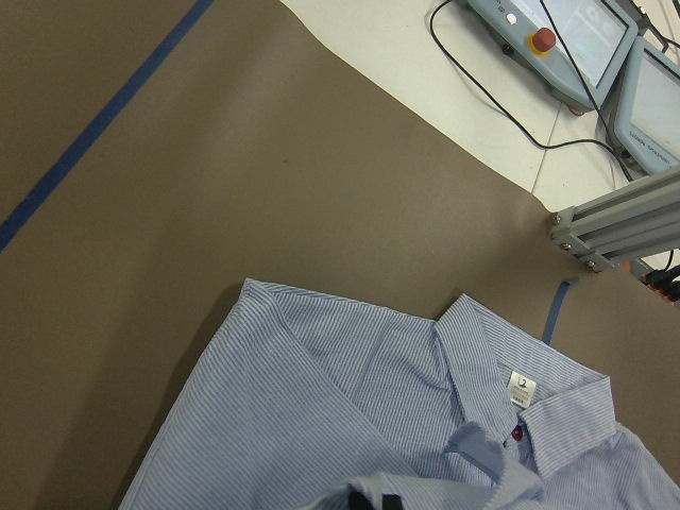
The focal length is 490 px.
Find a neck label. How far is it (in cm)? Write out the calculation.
Pixel: (520, 386)
Edge pixels: (513, 403), (526, 377)
Span in the image = sqrt((526 - 513)^2 + (403 - 377)^2) = 29 px
True span: about 2.6 cm
Distance from the camera = focal length * true span / span in the image = 490 * 2.6 / 29 = 43.9 cm
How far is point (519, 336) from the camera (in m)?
0.435
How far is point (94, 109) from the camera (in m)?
0.340
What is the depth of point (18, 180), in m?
0.310
